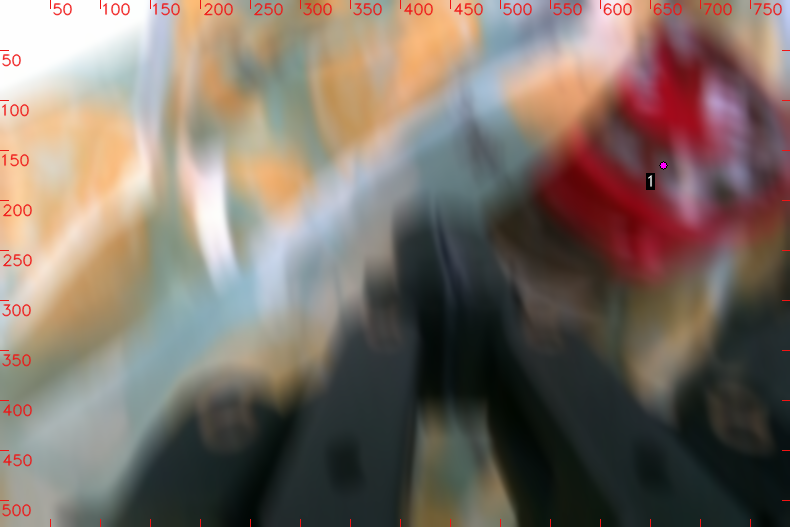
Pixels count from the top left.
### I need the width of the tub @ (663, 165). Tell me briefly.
Width-wise, the tub @ (663, 165) comes in at 35 millimeters.

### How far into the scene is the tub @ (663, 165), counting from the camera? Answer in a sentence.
The camera's distance to the tub @ (663, 165) comes out to 92 millimeters.

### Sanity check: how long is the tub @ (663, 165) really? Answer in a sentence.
The actual length of the tub @ (663, 165) is close to 67 millimeters.

